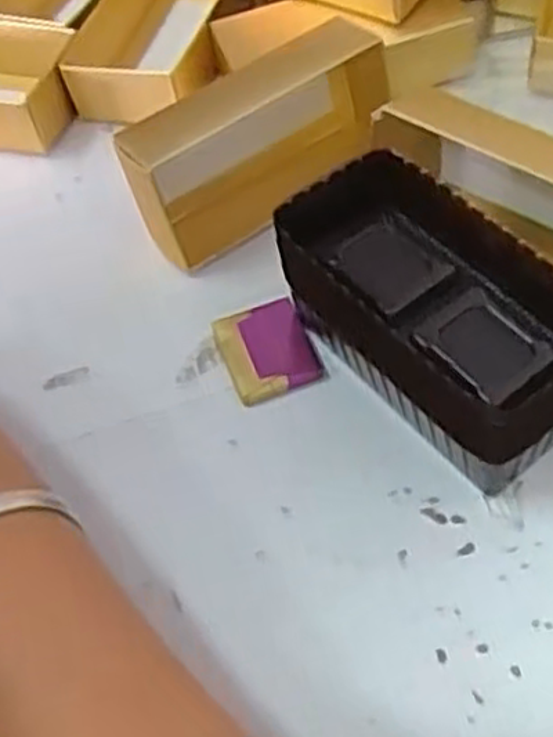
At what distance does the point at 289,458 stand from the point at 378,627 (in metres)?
0.07

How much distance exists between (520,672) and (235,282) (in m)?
0.19

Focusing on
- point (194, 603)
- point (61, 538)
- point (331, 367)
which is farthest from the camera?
point (331, 367)

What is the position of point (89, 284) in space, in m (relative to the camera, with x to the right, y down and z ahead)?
(-0.075, -0.036, 0.394)

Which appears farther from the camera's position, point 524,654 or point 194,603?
point 194,603

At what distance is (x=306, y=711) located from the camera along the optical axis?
0.28 metres

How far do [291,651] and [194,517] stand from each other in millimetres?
59

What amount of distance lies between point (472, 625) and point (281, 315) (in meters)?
0.14

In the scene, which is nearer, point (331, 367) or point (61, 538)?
point (61, 538)

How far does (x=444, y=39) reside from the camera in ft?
1.34

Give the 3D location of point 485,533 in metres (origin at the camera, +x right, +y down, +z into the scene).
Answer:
(0.071, 0.055, 0.302)

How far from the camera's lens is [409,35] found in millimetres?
408

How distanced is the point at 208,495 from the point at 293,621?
0.06 m

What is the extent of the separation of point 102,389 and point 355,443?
3.98 inches

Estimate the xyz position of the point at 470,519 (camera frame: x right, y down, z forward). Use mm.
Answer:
(66, 51, 306)

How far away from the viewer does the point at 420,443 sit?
32.2 centimetres

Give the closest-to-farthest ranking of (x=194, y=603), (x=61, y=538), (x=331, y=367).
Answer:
(x=61, y=538) < (x=194, y=603) < (x=331, y=367)

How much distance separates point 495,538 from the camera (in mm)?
301

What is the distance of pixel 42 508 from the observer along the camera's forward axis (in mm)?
271

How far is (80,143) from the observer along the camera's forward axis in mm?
444

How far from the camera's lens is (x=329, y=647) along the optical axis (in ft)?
0.95

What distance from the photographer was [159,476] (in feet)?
1.10
